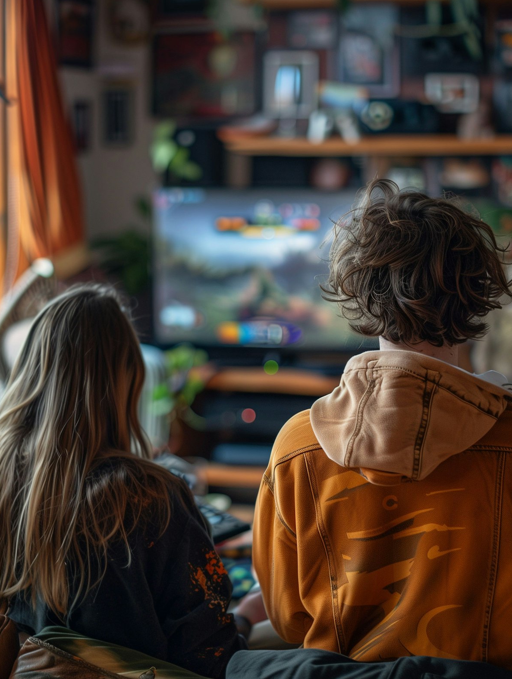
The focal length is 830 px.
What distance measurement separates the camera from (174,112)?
415 cm

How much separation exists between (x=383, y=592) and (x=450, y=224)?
1.61ft

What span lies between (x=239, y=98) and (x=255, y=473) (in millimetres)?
1836

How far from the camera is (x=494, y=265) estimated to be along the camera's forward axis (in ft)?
3.55

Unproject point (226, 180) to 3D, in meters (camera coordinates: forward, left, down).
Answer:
(4.09, 0.15, -0.79)

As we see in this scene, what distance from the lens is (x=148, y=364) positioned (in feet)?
11.1

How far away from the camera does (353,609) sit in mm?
1100

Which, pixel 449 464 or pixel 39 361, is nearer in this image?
pixel 449 464

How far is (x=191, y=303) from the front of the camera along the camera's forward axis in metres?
3.89

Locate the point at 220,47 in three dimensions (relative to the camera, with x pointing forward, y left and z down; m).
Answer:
(4.07, 0.18, -1.43)

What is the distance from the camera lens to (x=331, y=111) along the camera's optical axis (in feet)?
12.7

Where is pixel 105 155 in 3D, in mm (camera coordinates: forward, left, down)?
(4278, 775, -947)

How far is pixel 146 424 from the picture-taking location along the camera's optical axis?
3.54m

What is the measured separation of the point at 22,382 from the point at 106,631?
1.41 ft

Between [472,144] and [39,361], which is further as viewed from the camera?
[472,144]

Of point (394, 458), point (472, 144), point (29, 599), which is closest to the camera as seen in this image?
point (394, 458)

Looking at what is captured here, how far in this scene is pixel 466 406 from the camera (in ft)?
3.33

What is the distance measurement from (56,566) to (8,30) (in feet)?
9.71

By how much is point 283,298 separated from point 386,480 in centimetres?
281

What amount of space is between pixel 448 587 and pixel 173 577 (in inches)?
18.8

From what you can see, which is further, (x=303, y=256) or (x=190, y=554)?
(x=303, y=256)

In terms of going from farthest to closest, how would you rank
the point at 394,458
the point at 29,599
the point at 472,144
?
the point at 472,144 > the point at 29,599 > the point at 394,458

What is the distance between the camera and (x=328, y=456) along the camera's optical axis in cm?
107
